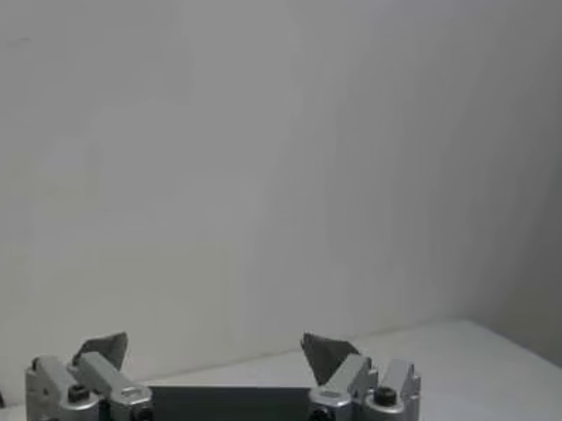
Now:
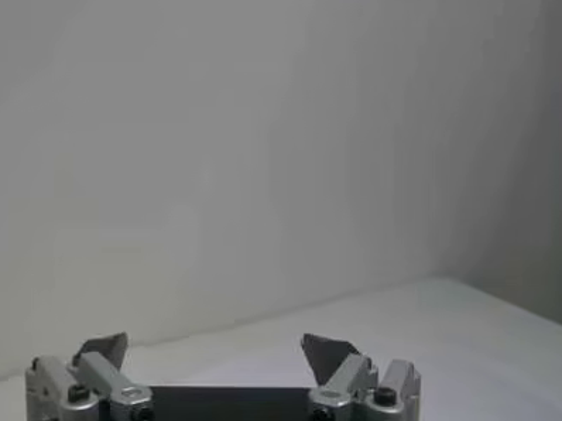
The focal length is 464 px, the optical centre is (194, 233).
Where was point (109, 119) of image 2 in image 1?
[139, 155]
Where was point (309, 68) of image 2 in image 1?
[336, 112]
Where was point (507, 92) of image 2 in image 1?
[532, 140]
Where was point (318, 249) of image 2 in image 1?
[339, 288]
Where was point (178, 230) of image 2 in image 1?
[202, 265]
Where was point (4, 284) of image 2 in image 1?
[31, 311]
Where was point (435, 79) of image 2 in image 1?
[460, 126]
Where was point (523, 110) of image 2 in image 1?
[548, 158]
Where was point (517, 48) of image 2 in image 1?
[543, 97]
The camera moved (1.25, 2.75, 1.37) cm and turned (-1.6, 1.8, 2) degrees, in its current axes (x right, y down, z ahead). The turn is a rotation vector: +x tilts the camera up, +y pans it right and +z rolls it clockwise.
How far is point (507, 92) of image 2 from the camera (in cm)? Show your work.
Same point in image 1: (532, 140)
Lens distortion: small
Corrected for the turn = (532, 140) rotated by (1.6, -1.8, -2) degrees = (509, 117)
Shift in y = 117 − 92 = 25 px
Pixels from centre = 117 − 233 = -116 px
Depth = (focal length × move down − pixels from centre × move ahead) ÷ shift = (464 × 2.75 − (-116) × 1.37) ÷ 25 = (1276 − (-158.92)) ÷ 25 = 1434.92 ÷ 25 = 57.4 cm
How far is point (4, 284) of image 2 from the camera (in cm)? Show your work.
Same point in image 1: (31, 311)
Lens distortion: small
Corrected for the turn = (31, 311) rotated by (1.6, -1.8, -2) degrees = (18, 304)
Shift in y = 304 − 284 = 20 px
Pixels from centre = 304 − 233 = 71 px
Depth = (focal length × move down − pixels from centre × move ahead) ÷ shift = (464 × 2.75 − 71 × 1.37) ÷ 20 = (1276 − 97.27) ÷ 20 = 1178.73 ÷ 20 = 58.9 cm
